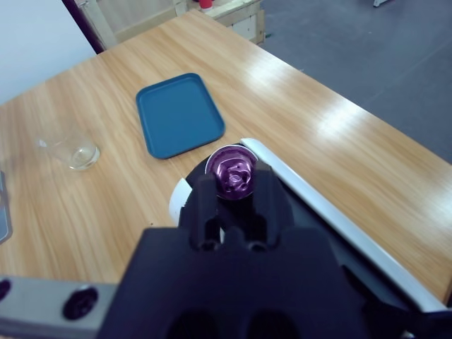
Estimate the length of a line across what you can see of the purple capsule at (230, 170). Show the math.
Physical span ≈ 3.2 cm
Edge pixels: (226, 199), (234, 144)
Span in pixels = √((234 - 226)² + (199 - 144)²) = 56 px
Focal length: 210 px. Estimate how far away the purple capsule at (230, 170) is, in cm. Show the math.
Depth = focal length · physical span / span in pixels = 210 · 3.2 / 56 = 12.0 cm
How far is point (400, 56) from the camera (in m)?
1.691
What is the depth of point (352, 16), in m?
2.052
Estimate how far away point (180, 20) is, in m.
0.714
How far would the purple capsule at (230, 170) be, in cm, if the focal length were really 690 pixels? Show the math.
Depth = focal length · physical span / span in pixels = 690 · 3.2 / 56 = 39.4 cm
